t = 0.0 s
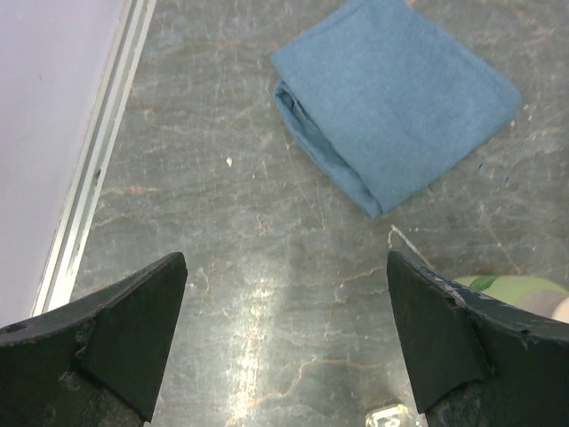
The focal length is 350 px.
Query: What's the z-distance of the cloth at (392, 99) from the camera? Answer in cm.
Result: About 38.5 cm.
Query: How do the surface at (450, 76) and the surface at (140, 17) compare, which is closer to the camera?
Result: The surface at (450, 76).
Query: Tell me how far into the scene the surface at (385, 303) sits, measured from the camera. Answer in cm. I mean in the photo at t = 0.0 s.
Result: About 37.1 cm.
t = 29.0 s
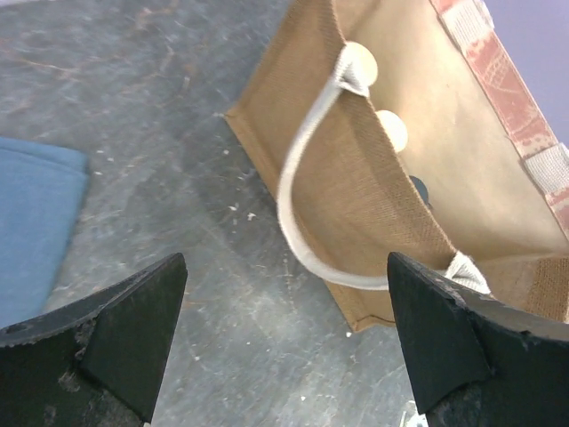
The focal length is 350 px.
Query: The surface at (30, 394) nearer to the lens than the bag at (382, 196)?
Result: Yes.
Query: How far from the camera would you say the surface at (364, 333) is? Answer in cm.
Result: About 46.9 cm.
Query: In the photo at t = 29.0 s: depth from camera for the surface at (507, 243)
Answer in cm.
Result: About 36.1 cm.
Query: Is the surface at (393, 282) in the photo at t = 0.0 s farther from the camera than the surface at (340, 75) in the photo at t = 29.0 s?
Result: No.
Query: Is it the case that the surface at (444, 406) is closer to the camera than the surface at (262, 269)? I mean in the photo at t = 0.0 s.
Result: Yes.
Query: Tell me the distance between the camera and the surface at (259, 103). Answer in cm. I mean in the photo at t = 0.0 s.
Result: About 42.4 cm.
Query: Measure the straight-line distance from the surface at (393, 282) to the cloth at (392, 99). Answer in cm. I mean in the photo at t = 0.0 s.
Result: About 29.8 cm.
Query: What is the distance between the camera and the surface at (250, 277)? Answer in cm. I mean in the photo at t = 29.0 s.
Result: About 42.9 cm.
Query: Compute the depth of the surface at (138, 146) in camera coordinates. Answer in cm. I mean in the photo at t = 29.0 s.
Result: About 41.4 cm.
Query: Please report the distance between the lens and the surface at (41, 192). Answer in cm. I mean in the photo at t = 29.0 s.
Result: About 34.1 cm.
